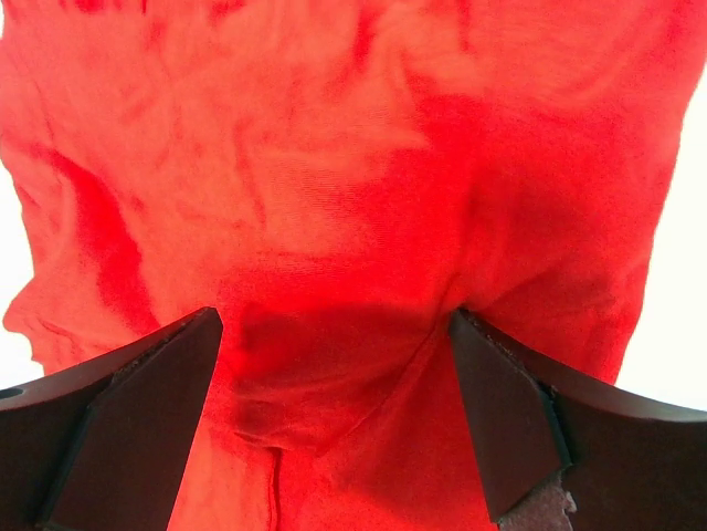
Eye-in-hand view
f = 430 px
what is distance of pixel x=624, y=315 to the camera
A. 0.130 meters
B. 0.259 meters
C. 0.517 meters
A. 0.130 meters
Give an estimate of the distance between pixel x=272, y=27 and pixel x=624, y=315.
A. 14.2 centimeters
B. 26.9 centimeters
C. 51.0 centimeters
A. 14.2 centimeters
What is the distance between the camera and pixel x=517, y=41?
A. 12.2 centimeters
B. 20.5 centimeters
A. 12.2 centimeters
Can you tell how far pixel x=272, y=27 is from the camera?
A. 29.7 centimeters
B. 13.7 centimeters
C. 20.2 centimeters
B. 13.7 centimeters
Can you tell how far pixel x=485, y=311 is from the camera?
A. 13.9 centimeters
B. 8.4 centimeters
A. 13.9 centimeters
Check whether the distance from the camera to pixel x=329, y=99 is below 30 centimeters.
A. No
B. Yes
B. Yes
